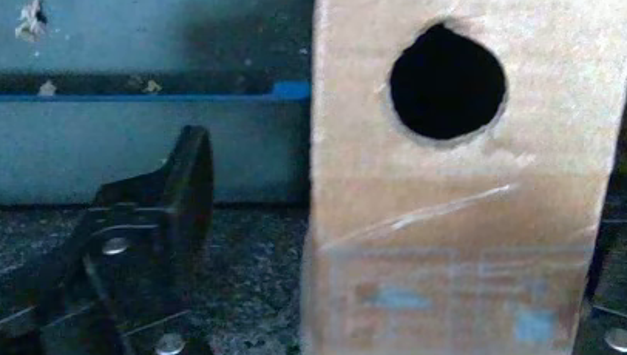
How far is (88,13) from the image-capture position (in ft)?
0.66

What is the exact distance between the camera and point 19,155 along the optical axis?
209mm

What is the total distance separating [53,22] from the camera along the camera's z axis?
7.91 inches

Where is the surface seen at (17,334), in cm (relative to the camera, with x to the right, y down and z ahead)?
(-4.2, 2.2, 9.9)

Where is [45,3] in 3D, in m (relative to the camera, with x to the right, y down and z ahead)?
(-0.080, -0.052, 0.199)

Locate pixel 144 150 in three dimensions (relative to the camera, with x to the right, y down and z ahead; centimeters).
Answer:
(-5.3, -0.9, 21.1)

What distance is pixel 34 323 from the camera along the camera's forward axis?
10.1 cm

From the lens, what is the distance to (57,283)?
10.6 cm

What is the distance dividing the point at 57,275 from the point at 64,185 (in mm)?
113

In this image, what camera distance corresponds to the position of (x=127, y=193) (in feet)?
0.43

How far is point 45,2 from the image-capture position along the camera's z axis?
0.20 meters

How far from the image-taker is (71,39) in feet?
0.67

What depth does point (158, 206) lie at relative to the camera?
125mm
